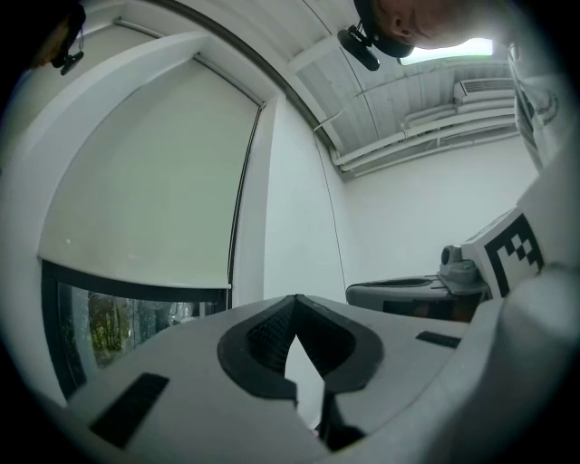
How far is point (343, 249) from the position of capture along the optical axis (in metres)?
1.197

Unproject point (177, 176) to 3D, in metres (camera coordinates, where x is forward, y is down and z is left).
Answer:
(0.429, -0.215, 0.454)

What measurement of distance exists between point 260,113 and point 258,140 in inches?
18.46

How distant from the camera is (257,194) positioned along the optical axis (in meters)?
0.593

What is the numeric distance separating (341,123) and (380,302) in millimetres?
2014

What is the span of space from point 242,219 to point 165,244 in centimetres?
34.1

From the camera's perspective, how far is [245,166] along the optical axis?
73.3cm

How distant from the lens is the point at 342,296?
946 mm

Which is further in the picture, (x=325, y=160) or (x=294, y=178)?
(x=325, y=160)

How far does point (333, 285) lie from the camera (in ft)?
2.864

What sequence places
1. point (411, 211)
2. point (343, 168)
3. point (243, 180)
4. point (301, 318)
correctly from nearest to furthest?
point (301, 318), point (243, 180), point (411, 211), point (343, 168)

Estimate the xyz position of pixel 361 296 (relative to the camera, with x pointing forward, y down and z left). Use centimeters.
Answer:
(12.2, 6.8, -7.1)

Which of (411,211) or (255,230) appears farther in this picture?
(411,211)

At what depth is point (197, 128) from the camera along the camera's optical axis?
50.9 centimetres

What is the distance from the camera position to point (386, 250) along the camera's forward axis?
140.5 centimetres

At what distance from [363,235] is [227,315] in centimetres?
181.3

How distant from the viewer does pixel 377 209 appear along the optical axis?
1594 mm
